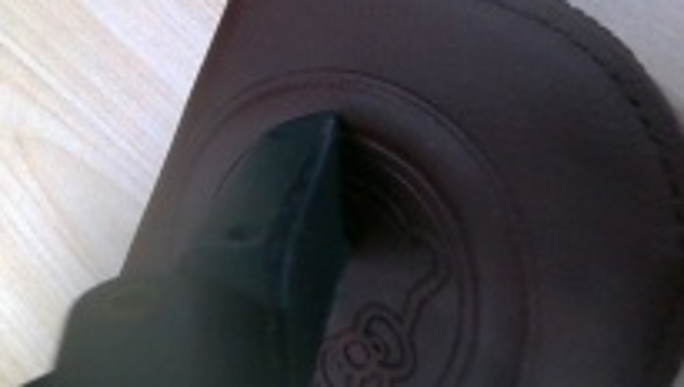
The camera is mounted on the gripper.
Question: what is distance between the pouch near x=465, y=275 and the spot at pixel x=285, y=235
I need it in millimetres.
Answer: 24 mm

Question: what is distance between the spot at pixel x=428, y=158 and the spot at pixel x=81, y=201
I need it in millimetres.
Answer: 113 mm

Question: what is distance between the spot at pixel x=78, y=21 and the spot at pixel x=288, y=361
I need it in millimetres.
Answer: 121 mm

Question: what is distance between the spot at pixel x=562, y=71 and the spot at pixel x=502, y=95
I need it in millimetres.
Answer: 7 mm

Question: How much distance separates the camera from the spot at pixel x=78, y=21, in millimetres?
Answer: 167 mm

